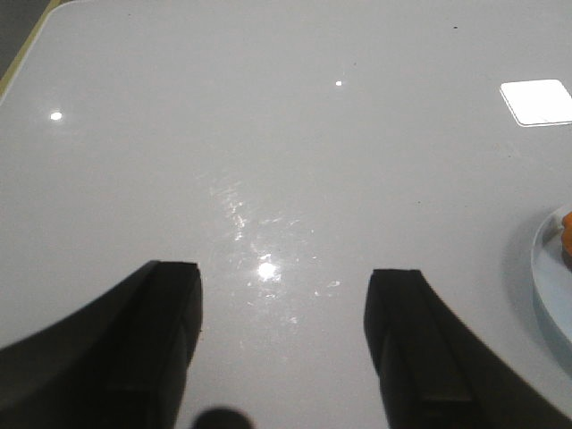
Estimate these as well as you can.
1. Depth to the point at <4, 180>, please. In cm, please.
48.8 cm
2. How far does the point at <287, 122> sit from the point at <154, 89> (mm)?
192 mm
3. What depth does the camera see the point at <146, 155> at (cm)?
49.9 cm
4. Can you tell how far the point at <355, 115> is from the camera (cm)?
52.0 cm
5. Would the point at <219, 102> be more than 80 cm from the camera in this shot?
no
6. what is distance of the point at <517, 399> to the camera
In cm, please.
7.1 cm
